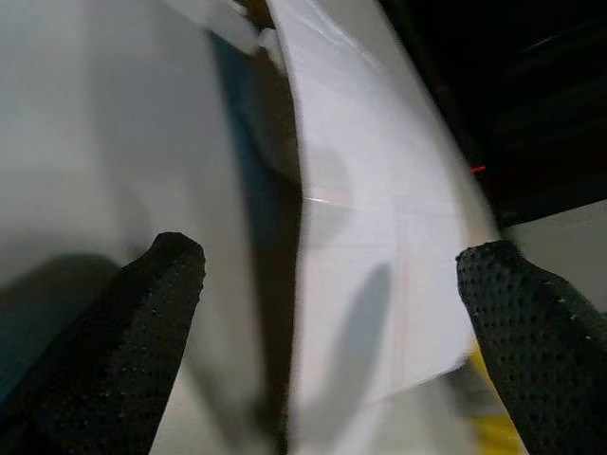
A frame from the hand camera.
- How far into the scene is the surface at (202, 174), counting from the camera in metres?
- 0.124m
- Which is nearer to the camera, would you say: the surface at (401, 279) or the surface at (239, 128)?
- the surface at (401, 279)
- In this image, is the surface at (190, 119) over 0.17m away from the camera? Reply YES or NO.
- NO
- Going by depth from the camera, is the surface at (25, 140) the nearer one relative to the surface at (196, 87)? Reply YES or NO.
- YES
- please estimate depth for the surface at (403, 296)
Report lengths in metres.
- 0.124m
